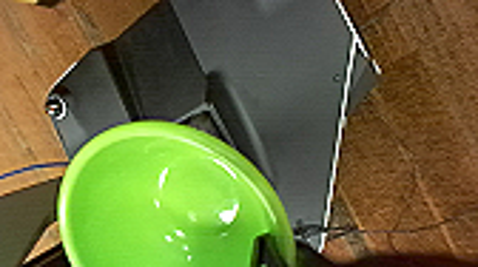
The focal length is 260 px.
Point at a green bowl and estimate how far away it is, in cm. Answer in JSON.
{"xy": [172, 203], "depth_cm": 15.7}
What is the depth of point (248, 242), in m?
0.14
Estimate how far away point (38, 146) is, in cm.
105.7
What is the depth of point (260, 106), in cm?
41.0
